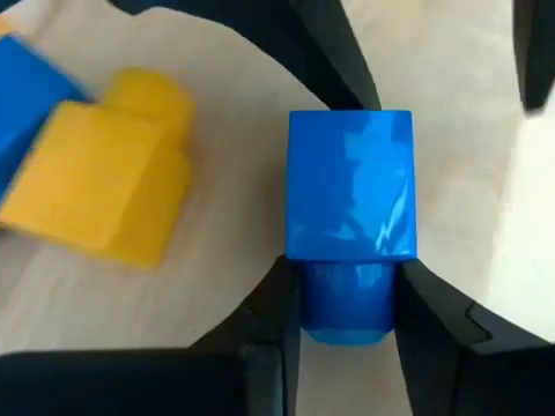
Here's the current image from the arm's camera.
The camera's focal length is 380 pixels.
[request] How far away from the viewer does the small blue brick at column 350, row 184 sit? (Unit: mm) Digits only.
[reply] 81
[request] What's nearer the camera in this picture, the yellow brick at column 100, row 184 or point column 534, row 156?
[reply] yellow brick at column 100, row 184
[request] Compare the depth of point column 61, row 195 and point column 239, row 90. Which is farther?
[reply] point column 239, row 90
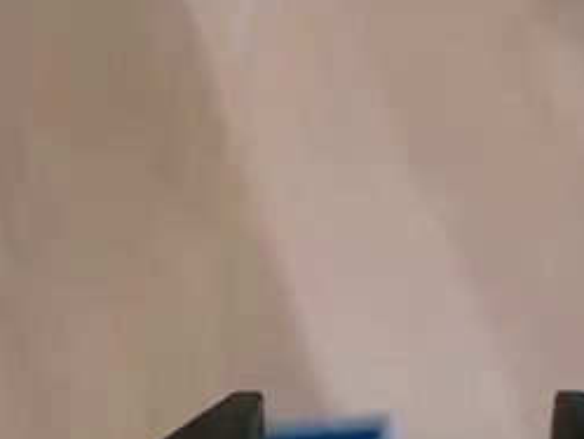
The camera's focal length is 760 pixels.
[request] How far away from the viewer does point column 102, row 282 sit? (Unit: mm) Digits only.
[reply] 219
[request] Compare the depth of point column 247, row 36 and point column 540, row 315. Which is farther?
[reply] point column 247, row 36
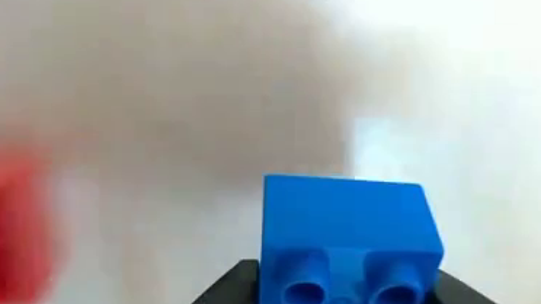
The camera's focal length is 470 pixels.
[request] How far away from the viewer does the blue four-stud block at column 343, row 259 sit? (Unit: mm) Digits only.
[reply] 80
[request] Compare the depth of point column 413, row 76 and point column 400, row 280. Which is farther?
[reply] point column 413, row 76
